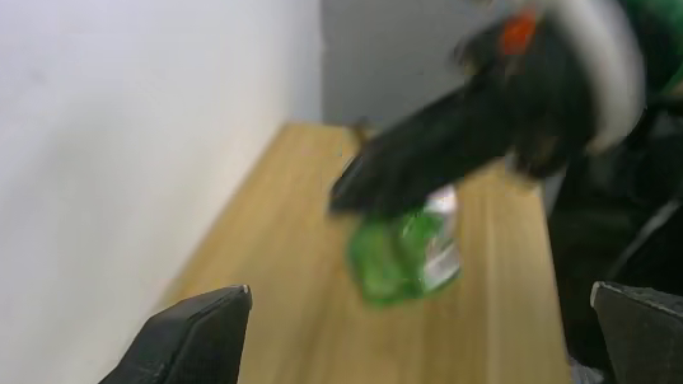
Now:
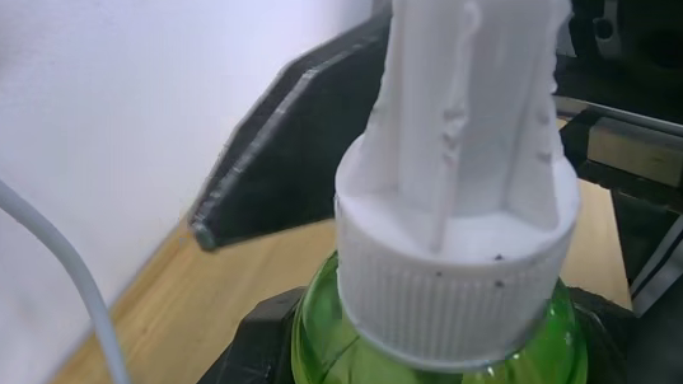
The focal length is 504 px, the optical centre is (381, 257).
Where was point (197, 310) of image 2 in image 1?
out of view
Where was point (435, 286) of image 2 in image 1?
out of view
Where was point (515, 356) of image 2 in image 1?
out of view
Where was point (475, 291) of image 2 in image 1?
out of view
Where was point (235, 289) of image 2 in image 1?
out of view
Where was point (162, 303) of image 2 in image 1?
out of view
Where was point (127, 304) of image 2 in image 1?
out of view
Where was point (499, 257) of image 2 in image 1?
out of view
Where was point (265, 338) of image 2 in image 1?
on the gripper
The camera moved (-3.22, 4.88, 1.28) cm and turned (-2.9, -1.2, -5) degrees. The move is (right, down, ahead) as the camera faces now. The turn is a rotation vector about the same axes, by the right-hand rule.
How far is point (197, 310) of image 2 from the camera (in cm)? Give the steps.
In image 1: out of view, so can't triangulate
Depth ≈ 28.1 cm
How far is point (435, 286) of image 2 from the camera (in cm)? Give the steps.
In image 1: out of view, so can't triangulate
Depth ≈ 5.4 cm
